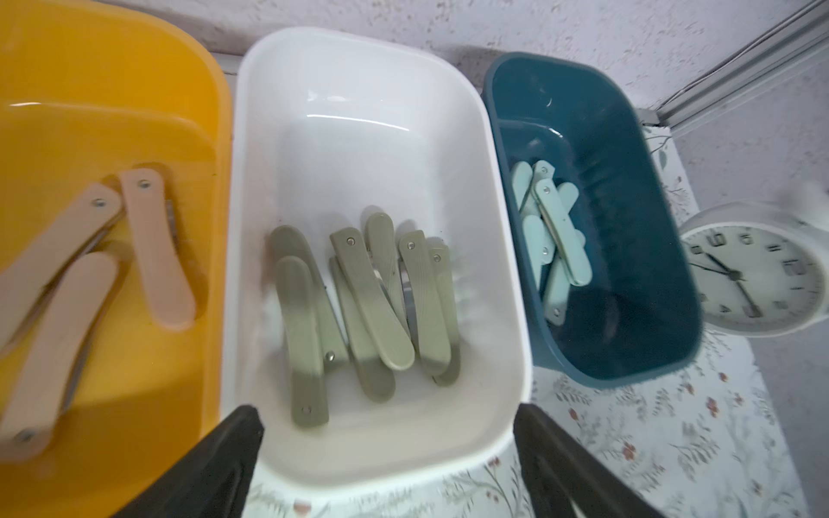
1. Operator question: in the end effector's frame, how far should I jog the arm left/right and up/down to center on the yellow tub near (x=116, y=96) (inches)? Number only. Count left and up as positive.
(6.8, 3.6)
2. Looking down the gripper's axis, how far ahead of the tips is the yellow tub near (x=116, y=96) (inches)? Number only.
5.6
